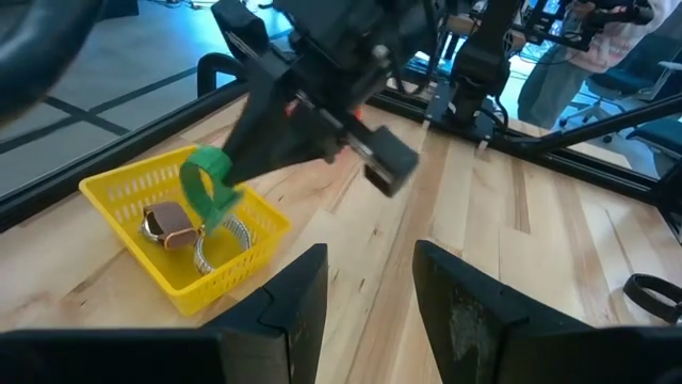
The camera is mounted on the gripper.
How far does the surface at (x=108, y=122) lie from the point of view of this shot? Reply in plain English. The surface at (x=108, y=122) sits 190.1 cm from the camera.
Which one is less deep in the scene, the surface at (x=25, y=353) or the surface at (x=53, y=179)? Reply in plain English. Of the surface at (x=25, y=353) and the surface at (x=53, y=179), nearest the camera position is the surface at (x=25, y=353).
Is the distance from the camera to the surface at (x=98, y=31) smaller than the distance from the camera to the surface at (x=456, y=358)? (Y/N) N
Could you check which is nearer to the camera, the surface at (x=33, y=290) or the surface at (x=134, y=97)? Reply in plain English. Comparing how far the surface at (x=33, y=290) and the surface at (x=134, y=97) are from the camera, the nearer is the surface at (x=33, y=290).
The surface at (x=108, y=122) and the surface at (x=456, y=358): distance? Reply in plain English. Straight-line distance, the surface at (x=108, y=122) to the surface at (x=456, y=358): 230.2 cm.
